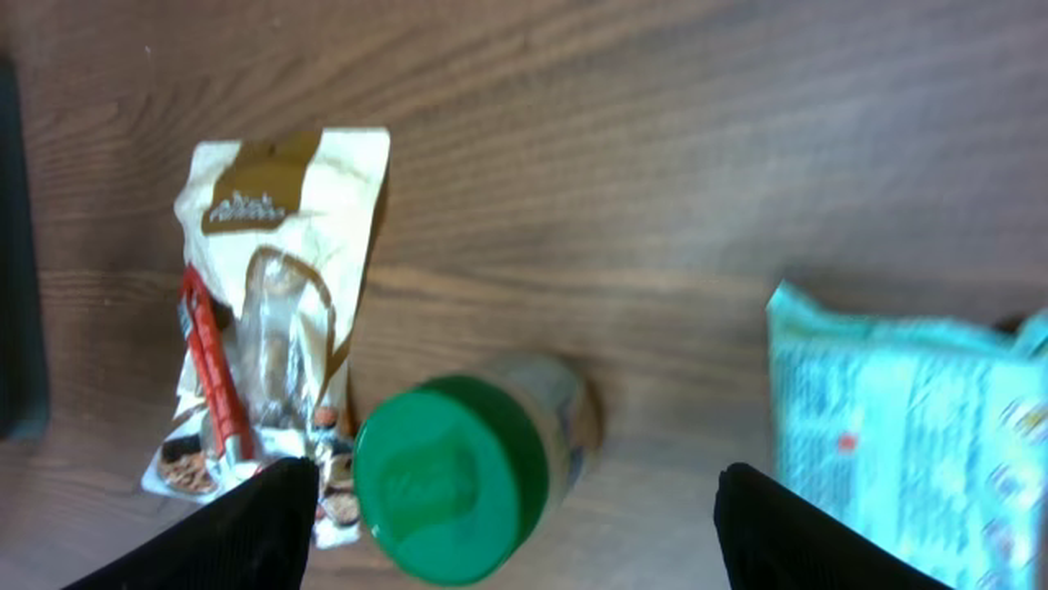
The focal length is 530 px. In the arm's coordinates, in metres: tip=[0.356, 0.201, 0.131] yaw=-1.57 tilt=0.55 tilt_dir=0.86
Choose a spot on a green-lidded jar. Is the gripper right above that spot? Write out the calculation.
Green-lidded jar: pixel (478, 444)
Spot straight below the gripper: (661, 353)
Gap right in the picture ~ -0.039 m
Gap up in the picture ~ -0.016 m
Picture right, in the arm's axes = (cos(yaw), sin(yaw)) = (cos(-1.57), sin(-1.57)) = (0.001, -1.000)
Picture up, in the arm's axes = (-sin(yaw), cos(yaw)) = (1.000, 0.001)
Move = gap right * picture right + gap up * picture up = -0.039 * (0.001, -1.000) + (-0.016) * (1.000, 0.001) = (-0.016, 0.039) m
Target = tip + move = (0.356, 0.201) + (-0.016, 0.039) = (0.340, 0.240) m
Length of the move = sqrt((-0.016)**2 + 0.039**2) = 0.042 m
Lined up (within 0.02 m)? 0.042 >= 0.02, so no
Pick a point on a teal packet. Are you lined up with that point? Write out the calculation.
Teal packet: pixel (911, 394)
Spot straight below the gripper: (661, 353)
Gap right in the picture ~ 0.081 m
Gap up in the picture ~ -0.001 m
Picture right, in the arm's axes = (cos(yaw), sin(yaw)) = (cos(-1.57), sin(-1.57)) = (0.001, -1.000)
Picture up, in the arm's axes = (-sin(yaw), cos(yaw)) = (1.000, 0.001)
Move = gap right * picture right + gap up * picture up = 0.081 * (0.001, -1.000) + (-0.001) * (1.000, 0.001) = (-0.001, -0.081) m
Target = tip + move = (0.356, 0.201) + (-0.001, -0.081) = (0.355, 0.120) m
Length of the move = sqrt((-0.001)**2 + (-0.081)**2) = 0.081 m
Lined up (within 0.02 m)? 0.081 >= 0.02, so no
